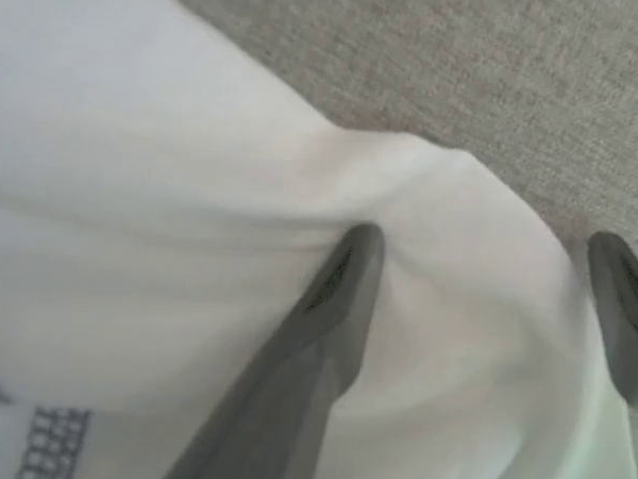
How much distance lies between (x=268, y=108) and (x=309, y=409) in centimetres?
4.5

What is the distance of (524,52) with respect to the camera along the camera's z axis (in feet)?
0.283

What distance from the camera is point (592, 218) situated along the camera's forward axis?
0.093 m

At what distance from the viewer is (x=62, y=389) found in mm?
95

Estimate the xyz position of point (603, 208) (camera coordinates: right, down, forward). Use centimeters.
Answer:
(5.5, -0.6, 9.3)

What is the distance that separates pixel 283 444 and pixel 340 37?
60 millimetres

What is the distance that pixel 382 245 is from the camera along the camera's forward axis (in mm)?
95

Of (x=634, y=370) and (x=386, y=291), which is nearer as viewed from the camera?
(x=634, y=370)

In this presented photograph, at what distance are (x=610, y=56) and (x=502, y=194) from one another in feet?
0.112

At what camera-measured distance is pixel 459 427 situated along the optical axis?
0.333 feet

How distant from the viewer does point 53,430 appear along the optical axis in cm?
9.6

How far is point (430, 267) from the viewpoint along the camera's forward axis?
0.096 meters

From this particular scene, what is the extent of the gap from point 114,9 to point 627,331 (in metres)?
0.090

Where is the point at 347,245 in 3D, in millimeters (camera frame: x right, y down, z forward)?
(5, 1, 93)

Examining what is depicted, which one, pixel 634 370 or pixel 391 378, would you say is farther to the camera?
pixel 391 378

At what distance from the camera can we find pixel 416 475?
10.1 cm

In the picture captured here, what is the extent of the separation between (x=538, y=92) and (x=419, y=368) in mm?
56

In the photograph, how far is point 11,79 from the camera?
0.272 feet

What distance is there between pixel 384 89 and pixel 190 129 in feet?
0.100

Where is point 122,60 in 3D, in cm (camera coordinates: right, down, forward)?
(-2.7, -2.6, 8.3)
